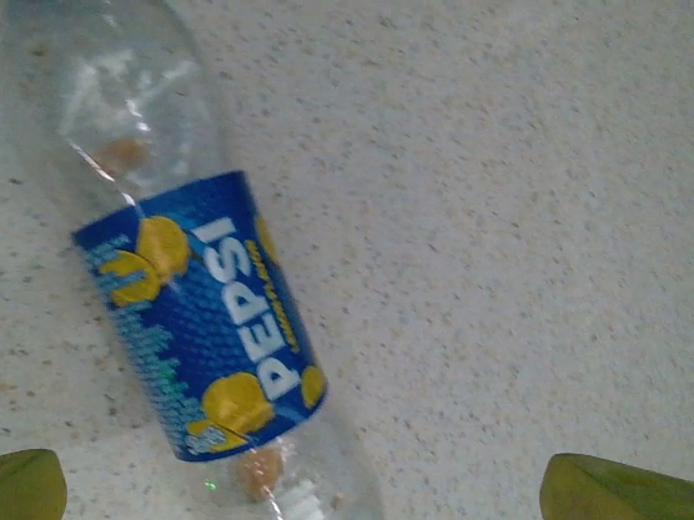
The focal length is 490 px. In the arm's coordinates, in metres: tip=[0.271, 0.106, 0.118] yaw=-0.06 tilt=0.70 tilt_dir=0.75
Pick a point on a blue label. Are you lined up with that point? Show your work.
Blue label: pixel (214, 337)
Spot straight below the gripper: (206, 418)
Error right in the picture: about 0.001 m
Error up in the picture: about 0.024 m
Picture right, in the arm's axes = (cos(yaw), sin(yaw)) = (cos(-0.06), sin(-0.06)) = (0.998, -0.060)
Picture up, in the arm's axes = (-sin(yaw), cos(yaw)) = (0.060, 0.998)
Move = error right * picture right + error up * picture up = 0.001 * (0.998, -0.060) + 0.024 * (0.060, 0.998) = (0.002, 0.024) m
New position = tip + move = (0.271, 0.106) + (0.002, 0.024) = (0.273, 0.130) m
Distance to move = sqrt(0.002^2 + 0.024^2) = 0.024 m
Lined up (within 0.02 m)? 0.024 >= 0.02, so no
